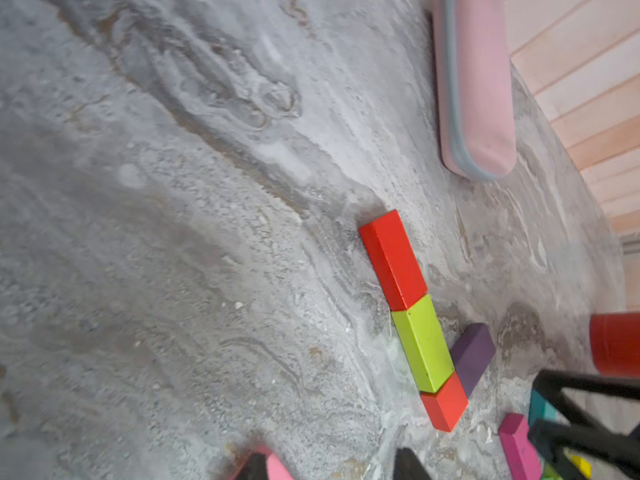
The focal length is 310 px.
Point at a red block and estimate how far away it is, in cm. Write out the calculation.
Position in the image: (384, 236)
Edge pixels: (377, 219), (412, 305)
Span in pixels = √((412 - 377)² + (305 - 219)²) = 93 px
Real span ≈ 5.9 cm
Distance from the camera = focal length × real span / span in pixels = 310 × 5.9 / 93 = 19.7 cm
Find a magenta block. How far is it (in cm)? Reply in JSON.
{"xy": [521, 454], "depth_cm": 28.1}
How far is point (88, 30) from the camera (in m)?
0.131
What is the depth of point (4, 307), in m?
0.108
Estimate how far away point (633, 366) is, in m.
0.438
